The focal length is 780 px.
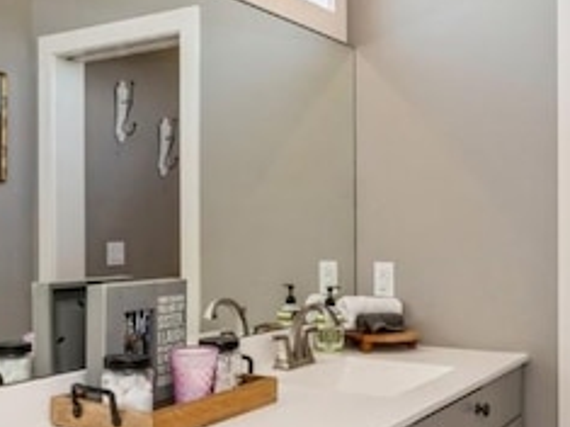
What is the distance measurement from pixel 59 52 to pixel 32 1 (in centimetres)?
12

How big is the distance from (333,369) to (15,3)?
1.35 metres

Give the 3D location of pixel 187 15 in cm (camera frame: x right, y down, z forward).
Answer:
(-26, -52, 207)

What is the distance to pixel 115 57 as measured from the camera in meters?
1.83

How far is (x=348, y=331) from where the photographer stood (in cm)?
255

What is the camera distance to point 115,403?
1476mm

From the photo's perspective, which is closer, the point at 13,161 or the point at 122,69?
the point at 13,161

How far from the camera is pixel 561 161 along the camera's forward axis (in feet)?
7.59

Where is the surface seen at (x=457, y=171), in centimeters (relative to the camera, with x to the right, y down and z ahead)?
(55, -14, 252)

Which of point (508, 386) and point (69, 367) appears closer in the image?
point (69, 367)

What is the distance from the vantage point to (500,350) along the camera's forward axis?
242 centimetres

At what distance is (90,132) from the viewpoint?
1.75 meters

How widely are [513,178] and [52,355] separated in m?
1.49

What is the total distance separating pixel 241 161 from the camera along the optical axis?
2.31 meters

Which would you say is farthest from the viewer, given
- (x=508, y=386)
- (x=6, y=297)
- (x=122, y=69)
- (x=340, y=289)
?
(x=340, y=289)

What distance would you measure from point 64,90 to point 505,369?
1380 millimetres

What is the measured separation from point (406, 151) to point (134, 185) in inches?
41.8

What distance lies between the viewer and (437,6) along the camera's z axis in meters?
2.56

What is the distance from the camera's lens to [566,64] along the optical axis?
2310 millimetres

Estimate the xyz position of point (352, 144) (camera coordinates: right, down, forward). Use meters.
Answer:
(0.23, -0.24, 2.71)

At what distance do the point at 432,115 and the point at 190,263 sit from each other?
1.00m

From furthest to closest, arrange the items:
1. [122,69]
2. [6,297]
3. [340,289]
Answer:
[340,289]
[122,69]
[6,297]
